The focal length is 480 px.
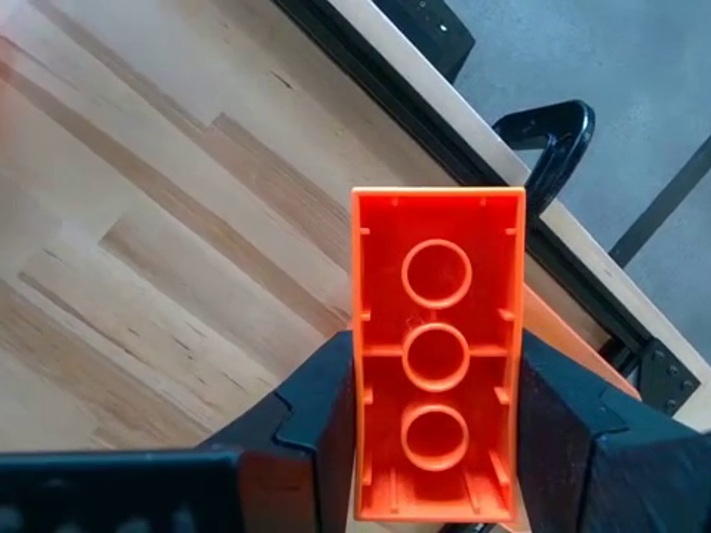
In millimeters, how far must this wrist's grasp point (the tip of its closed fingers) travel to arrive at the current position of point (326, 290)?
233

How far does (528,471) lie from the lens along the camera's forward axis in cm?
8.0

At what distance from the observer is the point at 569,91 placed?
48.71 inches

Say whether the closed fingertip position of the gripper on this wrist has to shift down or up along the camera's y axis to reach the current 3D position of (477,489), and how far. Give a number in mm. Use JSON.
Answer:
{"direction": "down", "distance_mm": 24}

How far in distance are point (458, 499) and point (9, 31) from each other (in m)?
0.341

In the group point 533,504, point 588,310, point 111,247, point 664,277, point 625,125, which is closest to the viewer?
point 533,504

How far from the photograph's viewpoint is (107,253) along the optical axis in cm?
31.3

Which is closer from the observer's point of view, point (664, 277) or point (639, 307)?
point (639, 307)

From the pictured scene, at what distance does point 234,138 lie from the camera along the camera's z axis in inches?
12.25

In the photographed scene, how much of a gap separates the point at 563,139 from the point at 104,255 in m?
0.307

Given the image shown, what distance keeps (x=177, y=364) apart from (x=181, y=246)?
8.2 cm

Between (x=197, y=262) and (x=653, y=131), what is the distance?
55.11 inches

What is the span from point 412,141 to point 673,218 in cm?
134.8

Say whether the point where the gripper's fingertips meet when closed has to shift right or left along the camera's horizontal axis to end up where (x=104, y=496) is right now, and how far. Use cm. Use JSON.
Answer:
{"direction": "left", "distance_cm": 3.5}

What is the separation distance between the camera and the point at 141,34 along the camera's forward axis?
11.52 inches

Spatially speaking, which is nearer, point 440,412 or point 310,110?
point 440,412

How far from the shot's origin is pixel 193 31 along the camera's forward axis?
29.6cm

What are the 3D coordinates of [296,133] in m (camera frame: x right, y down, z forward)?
(-0.038, -0.086, 0.316)

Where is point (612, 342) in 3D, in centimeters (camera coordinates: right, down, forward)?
(20.3, 6.0, 36.8)

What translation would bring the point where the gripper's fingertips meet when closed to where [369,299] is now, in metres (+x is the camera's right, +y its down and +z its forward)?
(-0.014, -0.012, -0.017)

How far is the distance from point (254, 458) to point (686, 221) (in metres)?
1.643

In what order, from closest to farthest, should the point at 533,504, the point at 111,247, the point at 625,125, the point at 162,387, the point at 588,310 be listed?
1. the point at 533,504
2. the point at 111,247
3. the point at 162,387
4. the point at 588,310
5. the point at 625,125

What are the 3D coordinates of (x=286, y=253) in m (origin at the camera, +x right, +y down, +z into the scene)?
(-0.046, -0.009, 0.330)

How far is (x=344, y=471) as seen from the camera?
0.084 metres

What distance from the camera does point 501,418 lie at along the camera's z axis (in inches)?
3.57

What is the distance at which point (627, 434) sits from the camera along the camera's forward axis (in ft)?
0.196
